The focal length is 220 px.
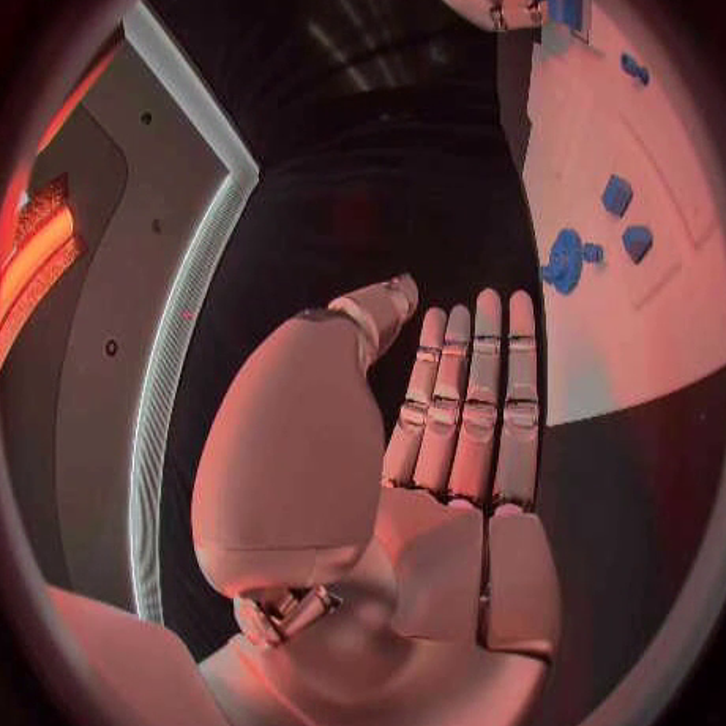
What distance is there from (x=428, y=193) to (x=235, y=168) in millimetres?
1554

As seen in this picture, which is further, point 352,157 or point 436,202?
point 352,157

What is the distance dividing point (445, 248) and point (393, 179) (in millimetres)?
435

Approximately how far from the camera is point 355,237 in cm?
84.1

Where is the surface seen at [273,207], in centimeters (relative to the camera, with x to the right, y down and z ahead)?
(-57.1, -79.0, 116.4)

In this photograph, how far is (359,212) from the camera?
87.5cm

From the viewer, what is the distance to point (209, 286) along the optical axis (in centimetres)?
122.3

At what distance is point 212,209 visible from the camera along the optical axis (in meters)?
1.198

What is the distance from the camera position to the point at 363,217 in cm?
85.6

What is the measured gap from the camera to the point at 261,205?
1.243 m

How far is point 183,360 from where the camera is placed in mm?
1096

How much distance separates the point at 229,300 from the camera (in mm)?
1070

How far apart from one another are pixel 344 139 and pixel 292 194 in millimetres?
458

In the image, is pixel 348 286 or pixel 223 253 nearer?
pixel 348 286

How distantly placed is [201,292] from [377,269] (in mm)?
1227

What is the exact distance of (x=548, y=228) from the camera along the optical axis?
212 millimetres

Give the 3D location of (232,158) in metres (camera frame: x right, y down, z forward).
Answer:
(-1.034, -1.285, 1.213)

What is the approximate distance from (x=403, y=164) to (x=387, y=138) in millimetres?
277

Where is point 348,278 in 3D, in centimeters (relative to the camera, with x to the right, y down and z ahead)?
(-5.9, -26.1, 80.2)

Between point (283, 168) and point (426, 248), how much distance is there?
1.321 metres
